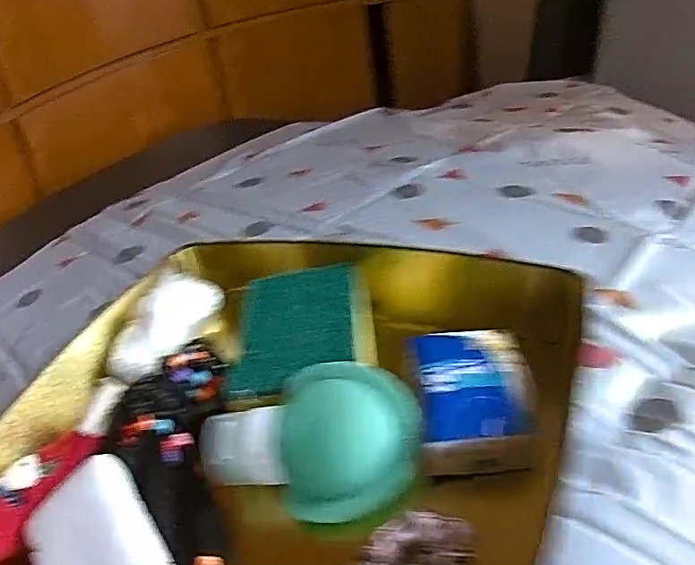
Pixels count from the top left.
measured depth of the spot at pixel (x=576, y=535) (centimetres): 19.9
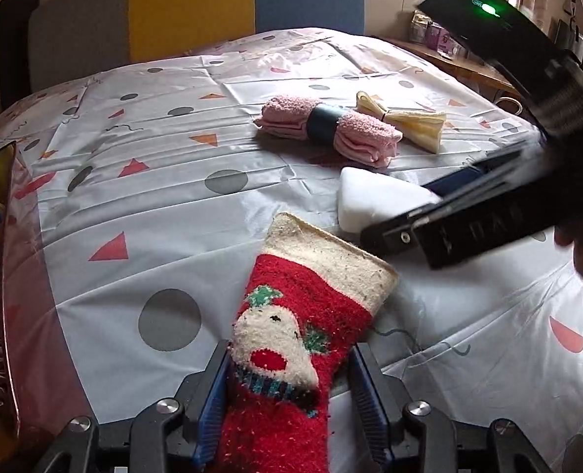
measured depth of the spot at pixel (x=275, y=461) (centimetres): 7.1
